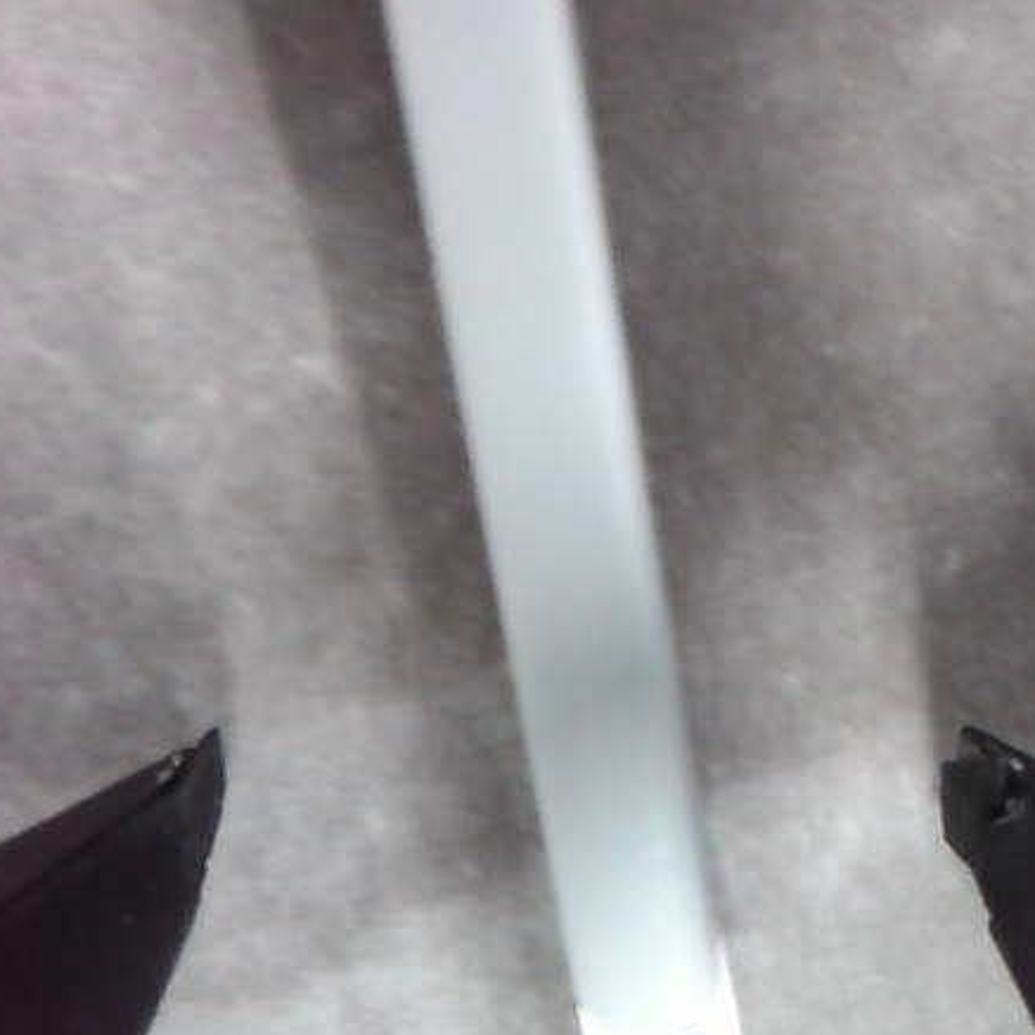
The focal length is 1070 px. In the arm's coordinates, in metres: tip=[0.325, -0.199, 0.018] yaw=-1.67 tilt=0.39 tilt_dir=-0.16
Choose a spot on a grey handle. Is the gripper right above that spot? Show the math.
Grey handle: at (560, 576)
Going straight down, the gripper lands at: (590, 768)
Error right in the image ≈ -0.003 m
Error up in the image ≈ 0.024 m
Image right, in the arm's axes = (cos(yaw), sin(yaw)) = (cos(-1.67), sin(-1.67)) = (-0.099, -0.995)
Image up, in the arm's axes = (-sin(yaw), cos(yaw)) = (0.995, -0.099)
Move = error right · image right + error up · image up = -0.003 · (-0.099, -0.995) + 0.024 · (0.995, -0.099) = (0.024, 0.001) m
New position = tip + move = (0.325, -0.199) + (0.024, 0.001) = (0.349, -0.198) m
Distance to move = √(0.024² + 0.001²) = 0.024 m
Lined up (within 0.02 m)? 0.024 ≥ 0.02, so no
